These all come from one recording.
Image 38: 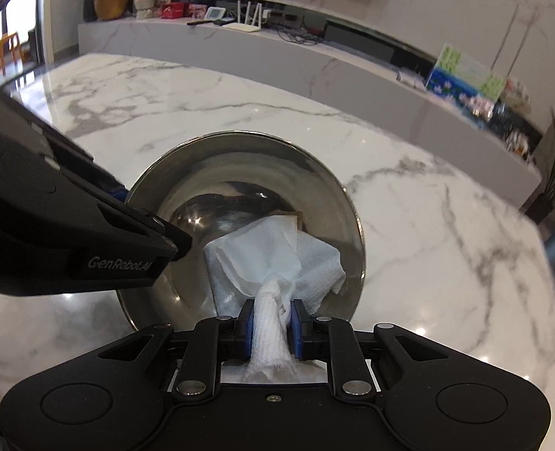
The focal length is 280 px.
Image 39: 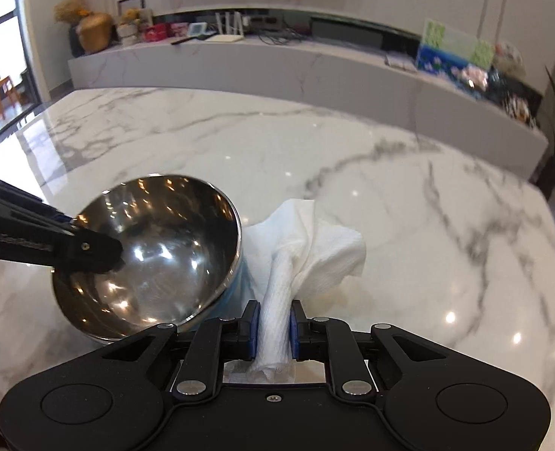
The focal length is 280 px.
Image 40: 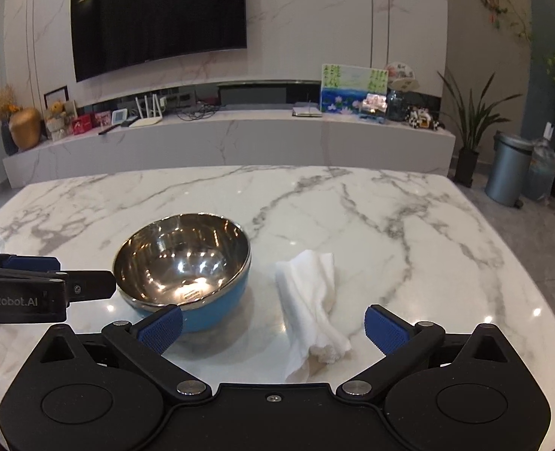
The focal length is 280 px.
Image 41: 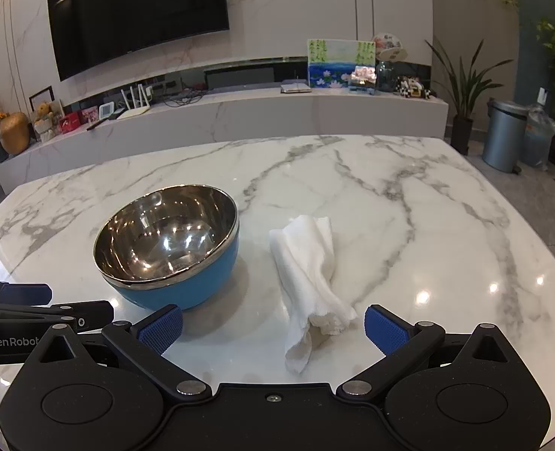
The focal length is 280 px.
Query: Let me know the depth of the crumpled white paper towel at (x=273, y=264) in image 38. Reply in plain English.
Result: 14.3 cm, roughly.
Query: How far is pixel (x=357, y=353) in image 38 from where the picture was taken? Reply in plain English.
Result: It's about 7.1 cm away.
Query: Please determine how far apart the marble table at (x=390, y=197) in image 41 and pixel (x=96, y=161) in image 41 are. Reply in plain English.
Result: Estimated: 178.6 cm.
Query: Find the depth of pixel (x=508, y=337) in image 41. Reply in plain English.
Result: Pixel (x=508, y=337) in image 41 sits about 17.8 cm away.
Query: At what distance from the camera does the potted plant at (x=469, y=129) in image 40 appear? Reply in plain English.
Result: The camera is 135.0 cm from the potted plant at (x=469, y=129) in image 40.
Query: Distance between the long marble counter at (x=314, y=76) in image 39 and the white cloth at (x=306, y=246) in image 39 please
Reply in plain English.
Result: It's about 133.9 cm.
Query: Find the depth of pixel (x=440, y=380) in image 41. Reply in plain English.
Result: About 5.2 cm.
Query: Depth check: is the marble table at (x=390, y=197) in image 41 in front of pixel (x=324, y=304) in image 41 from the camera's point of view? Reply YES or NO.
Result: NO
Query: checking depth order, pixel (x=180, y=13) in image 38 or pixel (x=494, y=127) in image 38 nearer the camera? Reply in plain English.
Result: Looks like pixel (x=494, y=127) in image 38.
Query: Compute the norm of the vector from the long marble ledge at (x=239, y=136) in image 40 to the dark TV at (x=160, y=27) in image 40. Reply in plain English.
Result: 86.7 cm or so.
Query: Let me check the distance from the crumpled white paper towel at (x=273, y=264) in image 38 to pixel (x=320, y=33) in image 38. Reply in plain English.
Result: Looks like 168.3 cm.
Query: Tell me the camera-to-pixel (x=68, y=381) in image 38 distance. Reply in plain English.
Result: Somewhere near 4.6 cm.
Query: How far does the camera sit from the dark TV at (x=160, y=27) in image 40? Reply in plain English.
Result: I'd estimate 125.1 cm.
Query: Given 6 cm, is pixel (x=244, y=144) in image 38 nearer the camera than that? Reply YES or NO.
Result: NO
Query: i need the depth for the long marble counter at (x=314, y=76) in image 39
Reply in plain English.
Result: Around 124.9 cm.
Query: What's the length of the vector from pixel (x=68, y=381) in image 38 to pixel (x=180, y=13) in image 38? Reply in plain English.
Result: 213.1 cm
